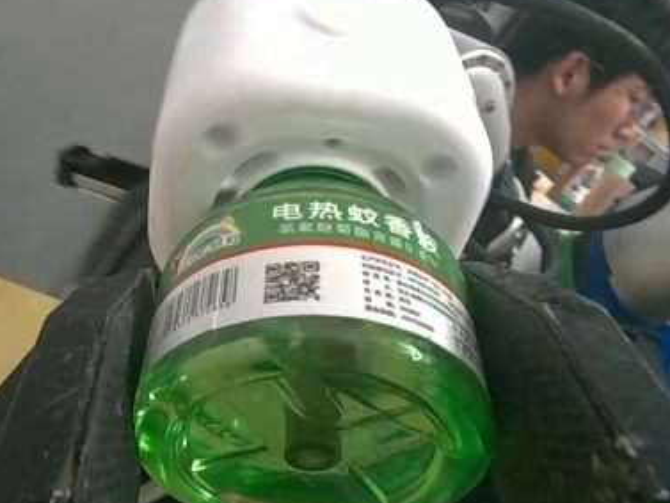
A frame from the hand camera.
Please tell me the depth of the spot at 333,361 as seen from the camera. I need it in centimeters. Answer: About 7.3 cm
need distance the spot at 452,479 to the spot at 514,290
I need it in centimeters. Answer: About 2.4 cm
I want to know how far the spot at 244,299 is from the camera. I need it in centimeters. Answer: About 7.4 cm
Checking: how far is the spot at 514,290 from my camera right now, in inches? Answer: About 3.2 in
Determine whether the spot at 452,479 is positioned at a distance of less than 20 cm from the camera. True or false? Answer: True
